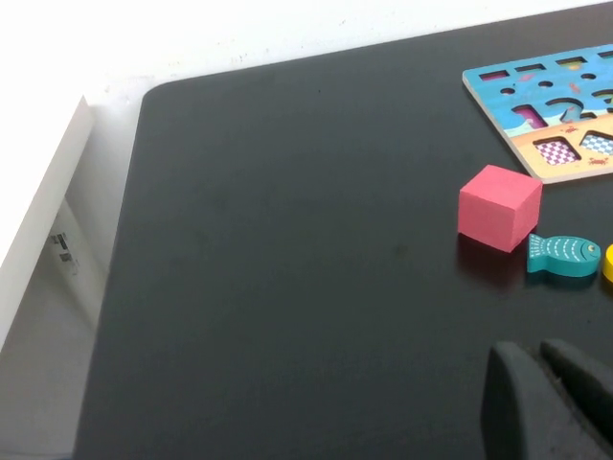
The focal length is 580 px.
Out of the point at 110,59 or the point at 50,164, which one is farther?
the point at 110,59

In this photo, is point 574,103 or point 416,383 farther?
point 574,103

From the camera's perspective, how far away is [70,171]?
0.501m

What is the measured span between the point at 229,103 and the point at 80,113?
0.150 meters

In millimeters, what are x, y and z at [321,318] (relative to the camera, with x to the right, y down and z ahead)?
(6, 44, 302)

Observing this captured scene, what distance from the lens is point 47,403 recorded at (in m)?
0.658

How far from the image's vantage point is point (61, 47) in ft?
1.822

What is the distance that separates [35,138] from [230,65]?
19.6 cm

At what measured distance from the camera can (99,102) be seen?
1.938ft

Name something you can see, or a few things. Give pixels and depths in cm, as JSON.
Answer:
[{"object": "pink wooden cube", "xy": [498, 206], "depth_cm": 31.2}, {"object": "flat teal fish", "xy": [563, 257], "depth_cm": 30.0}]

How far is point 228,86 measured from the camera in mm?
538

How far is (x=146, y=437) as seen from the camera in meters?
0.259

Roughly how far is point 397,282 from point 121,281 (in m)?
0.161

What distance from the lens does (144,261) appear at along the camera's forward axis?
35.5 centimetres

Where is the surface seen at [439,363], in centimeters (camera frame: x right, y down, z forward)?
(6.0, 6.0, 27.2)

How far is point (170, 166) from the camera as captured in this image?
0.439 meters

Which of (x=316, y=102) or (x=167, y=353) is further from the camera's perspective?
(x=316, y=102)

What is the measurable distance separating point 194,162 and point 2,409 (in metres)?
0.410
